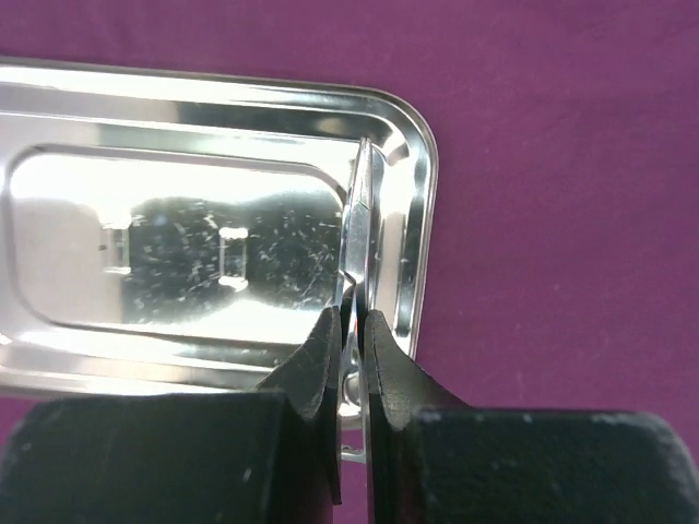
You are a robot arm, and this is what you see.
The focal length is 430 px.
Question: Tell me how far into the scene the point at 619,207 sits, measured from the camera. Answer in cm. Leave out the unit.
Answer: 19.8

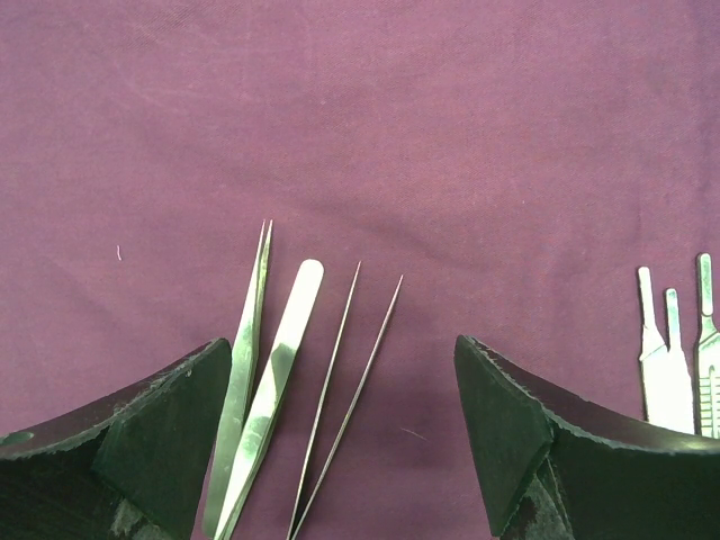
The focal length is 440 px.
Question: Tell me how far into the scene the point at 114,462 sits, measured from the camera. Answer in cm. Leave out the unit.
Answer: 7.7

